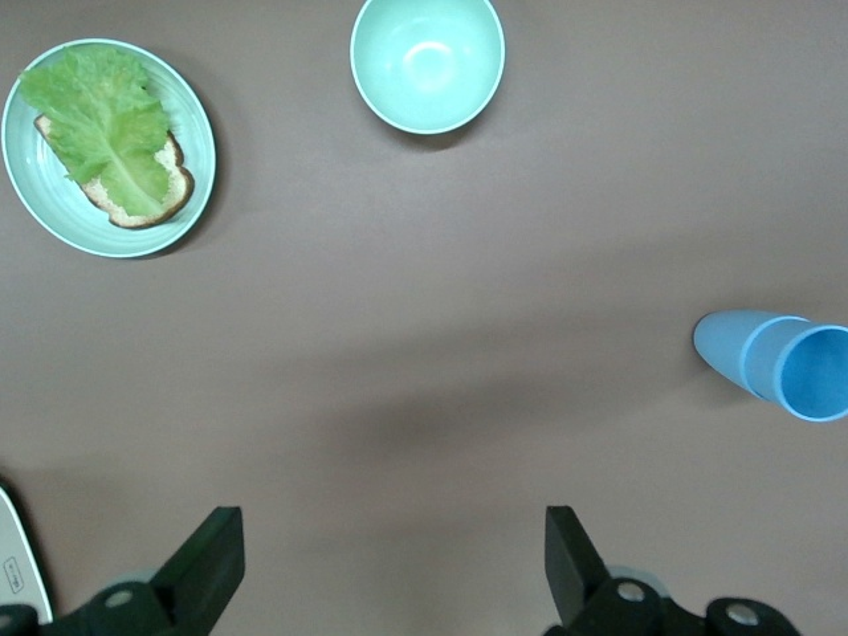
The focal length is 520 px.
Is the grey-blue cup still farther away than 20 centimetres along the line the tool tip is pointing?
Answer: Yes.
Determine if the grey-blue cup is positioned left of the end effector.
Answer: No.
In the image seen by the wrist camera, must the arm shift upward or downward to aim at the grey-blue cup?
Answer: Judging by the wrist camera, the tool tip reaches alignment with the grey-blue cup by moving up.
